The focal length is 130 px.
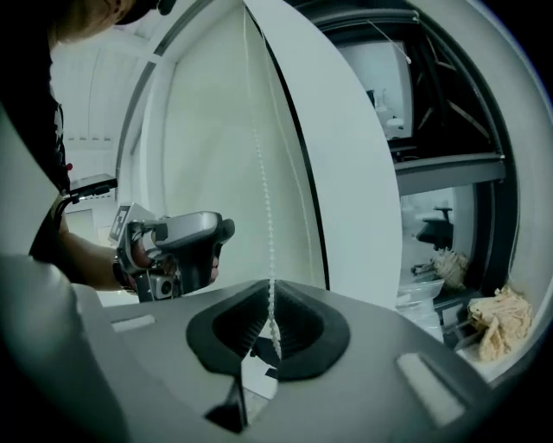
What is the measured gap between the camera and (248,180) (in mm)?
362

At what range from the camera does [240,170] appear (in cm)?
36.7

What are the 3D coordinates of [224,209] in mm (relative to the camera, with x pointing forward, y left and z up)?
(408, 170, 25)

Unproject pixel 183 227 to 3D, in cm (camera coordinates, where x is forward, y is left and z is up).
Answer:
(13.1, 10.7, -1.1)

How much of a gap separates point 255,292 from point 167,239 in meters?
0.120

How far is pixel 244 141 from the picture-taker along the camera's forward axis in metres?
0.351

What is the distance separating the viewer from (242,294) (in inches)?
3.04

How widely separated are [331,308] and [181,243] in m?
0.155

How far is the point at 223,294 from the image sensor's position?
0.242ft

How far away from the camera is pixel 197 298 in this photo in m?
0.065

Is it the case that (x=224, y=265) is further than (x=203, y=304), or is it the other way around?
(x=224, y=265)

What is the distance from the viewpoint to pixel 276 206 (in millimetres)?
344

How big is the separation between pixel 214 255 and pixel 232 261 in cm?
28.7

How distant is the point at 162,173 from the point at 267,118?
66.0 centimetres

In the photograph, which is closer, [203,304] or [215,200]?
[203,304]

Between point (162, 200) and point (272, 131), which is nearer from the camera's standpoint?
point (272, 131)

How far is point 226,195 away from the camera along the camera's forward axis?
39.8 centimetres

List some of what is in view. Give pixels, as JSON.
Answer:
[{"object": "bead chain", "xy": [270, 228]}]
